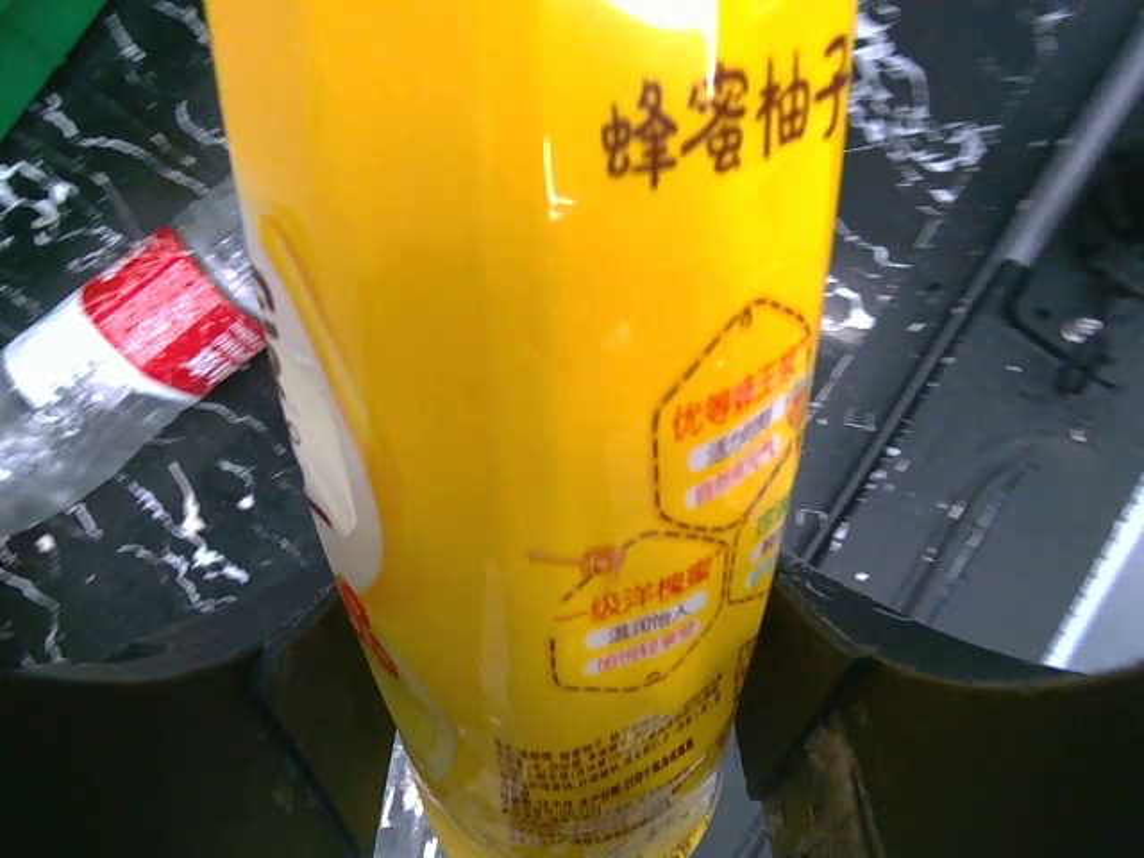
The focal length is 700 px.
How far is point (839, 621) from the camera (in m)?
0.09
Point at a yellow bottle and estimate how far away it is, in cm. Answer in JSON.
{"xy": [542, 218], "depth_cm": 5.7}
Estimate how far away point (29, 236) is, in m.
0.33
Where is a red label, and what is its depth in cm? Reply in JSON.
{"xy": [156, 308], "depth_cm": 26.7}
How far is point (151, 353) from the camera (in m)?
0.27
